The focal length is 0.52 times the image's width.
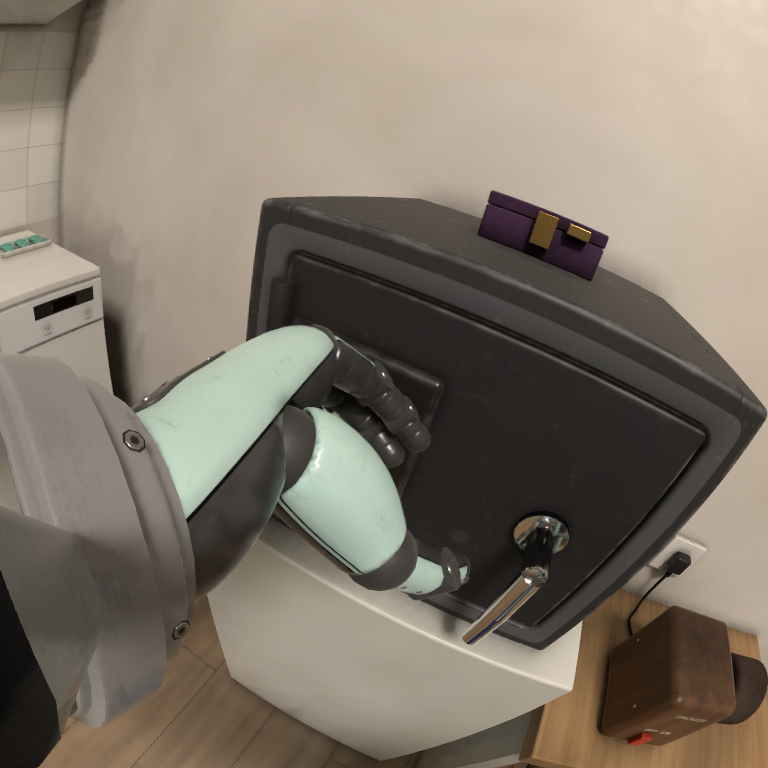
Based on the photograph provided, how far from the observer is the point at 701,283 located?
1.279 ft

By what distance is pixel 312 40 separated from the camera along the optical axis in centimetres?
45.3

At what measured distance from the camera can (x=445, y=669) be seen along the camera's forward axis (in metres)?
0.33

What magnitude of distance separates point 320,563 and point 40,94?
142.0 cm

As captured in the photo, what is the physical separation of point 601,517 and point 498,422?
0.10 meters

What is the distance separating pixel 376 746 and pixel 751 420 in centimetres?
90.8

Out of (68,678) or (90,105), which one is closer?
(68,678)

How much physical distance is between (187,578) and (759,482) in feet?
2.48

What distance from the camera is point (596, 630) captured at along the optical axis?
0.53 meters

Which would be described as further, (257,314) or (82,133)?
(82,133)

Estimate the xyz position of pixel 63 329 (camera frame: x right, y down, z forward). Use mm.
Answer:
(-679, -115, 649)

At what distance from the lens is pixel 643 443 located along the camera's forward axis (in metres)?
0.20

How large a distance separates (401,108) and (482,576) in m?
0.57

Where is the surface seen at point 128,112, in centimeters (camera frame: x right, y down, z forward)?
(-60.2, -64.0, 64.9)

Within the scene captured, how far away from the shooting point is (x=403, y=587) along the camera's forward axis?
11.4cm

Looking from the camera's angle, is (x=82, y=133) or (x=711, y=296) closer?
(x=711, y=296)

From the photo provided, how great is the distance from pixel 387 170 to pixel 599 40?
353 millimetres

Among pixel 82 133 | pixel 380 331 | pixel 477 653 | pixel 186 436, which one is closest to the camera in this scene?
pixel 186 436

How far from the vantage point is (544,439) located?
0.23m

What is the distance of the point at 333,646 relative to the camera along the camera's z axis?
402 millimetres

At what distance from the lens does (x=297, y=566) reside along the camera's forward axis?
1.136 ft

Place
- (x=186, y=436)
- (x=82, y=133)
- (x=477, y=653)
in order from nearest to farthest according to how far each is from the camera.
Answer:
1. (x=186, y=436)
2. (x=477, y=653)
3. (x=82, y=133)

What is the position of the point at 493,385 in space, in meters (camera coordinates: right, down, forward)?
(0.064, 0.001, 0.227)
